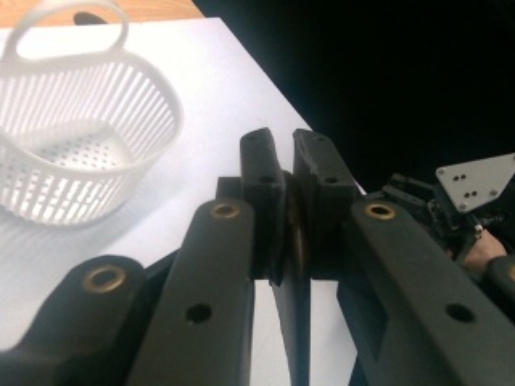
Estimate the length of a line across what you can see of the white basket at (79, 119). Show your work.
Real span ≈ 14.5 cm
Opposite edges: (0, 201), (123, 47)
Span in the image = √((123 - 0)² + (201 - 47)²) = 197 px
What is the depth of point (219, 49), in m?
0.566
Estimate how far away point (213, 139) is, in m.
0.443
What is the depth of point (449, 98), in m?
1.021
